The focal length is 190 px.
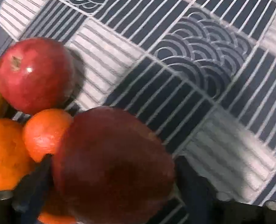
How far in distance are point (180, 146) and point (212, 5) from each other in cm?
13.7

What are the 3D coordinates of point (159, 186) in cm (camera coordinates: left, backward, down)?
(-1.1, -8.7, 3.7)

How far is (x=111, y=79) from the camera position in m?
0.16

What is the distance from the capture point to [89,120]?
0.09m

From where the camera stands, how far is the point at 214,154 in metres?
0.13

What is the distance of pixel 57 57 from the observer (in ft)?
0.41

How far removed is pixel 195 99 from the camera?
144mm

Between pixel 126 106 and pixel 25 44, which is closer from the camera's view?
pixel 25 44

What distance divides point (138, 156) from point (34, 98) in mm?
91

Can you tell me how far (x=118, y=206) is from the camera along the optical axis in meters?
0.08

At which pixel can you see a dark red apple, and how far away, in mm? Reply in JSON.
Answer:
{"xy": [114, 168], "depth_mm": 80}

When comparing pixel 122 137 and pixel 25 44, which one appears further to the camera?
pixel 25 44

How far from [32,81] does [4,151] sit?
0.06 metres

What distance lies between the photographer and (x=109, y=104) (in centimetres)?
15.7

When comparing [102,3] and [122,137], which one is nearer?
[122,137]

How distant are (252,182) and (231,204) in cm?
7.0

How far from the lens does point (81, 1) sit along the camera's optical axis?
7.00 inches

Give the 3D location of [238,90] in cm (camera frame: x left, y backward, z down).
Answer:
(-8.2, -13.7, -1.7)
